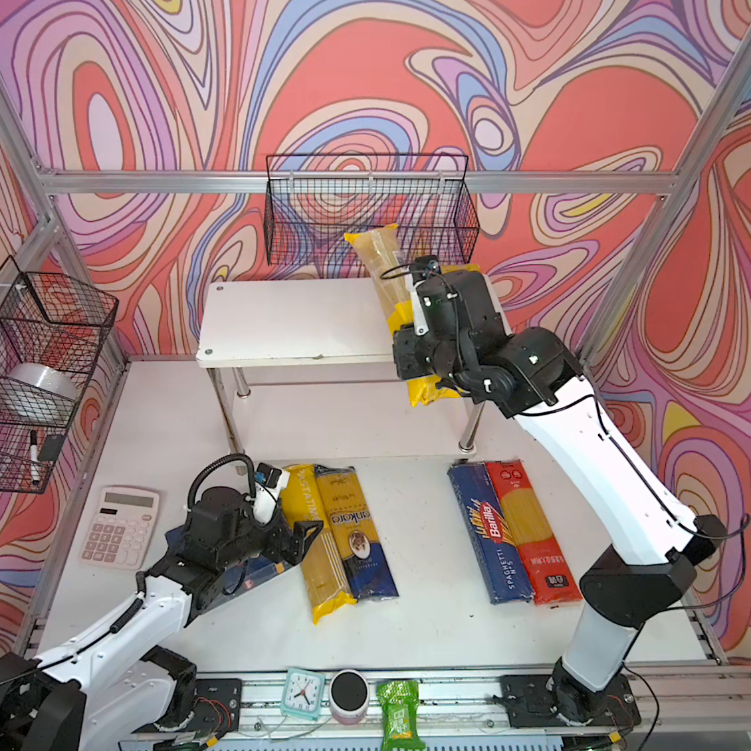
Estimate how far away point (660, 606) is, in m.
0.444
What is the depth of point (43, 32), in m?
0.753
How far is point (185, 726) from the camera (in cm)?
72.5
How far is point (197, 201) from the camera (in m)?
0.976
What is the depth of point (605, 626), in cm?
54.9
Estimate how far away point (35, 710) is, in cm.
44.8
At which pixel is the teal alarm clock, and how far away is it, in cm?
(302, 689), 74.3 cm
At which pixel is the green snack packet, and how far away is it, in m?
(401, 700), 0.743 m
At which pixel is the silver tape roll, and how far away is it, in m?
(33, 375), 0.752 m
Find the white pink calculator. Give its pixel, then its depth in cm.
(119, 536), 90.4 cm
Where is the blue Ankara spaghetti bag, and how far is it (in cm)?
(367, 575), 86.1 cm
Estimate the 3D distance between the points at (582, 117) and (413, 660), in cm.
97.4
